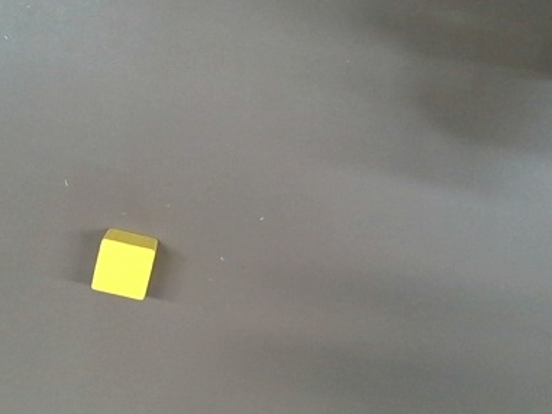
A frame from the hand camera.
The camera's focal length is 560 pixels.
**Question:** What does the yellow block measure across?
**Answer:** About 5.2 centimeters across.

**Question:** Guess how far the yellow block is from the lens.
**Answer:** Maybe 50.6 centimeters.

